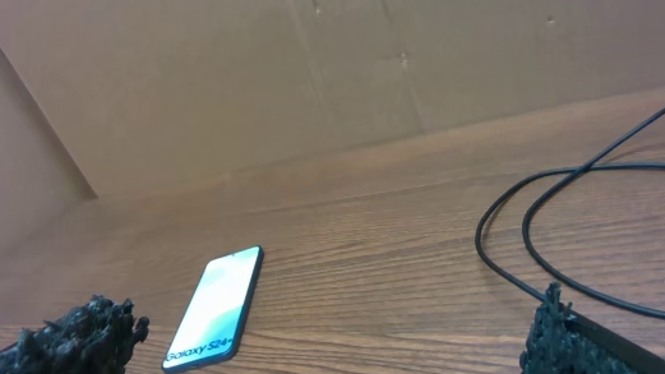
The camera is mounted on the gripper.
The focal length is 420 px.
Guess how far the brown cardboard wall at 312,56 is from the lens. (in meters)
roughly 0.637 meters
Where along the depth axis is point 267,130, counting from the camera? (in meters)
roughly 0.740 meters
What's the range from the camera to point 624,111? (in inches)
roughly 18.9 inches
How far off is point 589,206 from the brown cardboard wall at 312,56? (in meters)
roughly 0.434 meters
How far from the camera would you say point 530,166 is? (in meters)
roughly 0.455 meters
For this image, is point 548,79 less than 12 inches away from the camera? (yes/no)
no
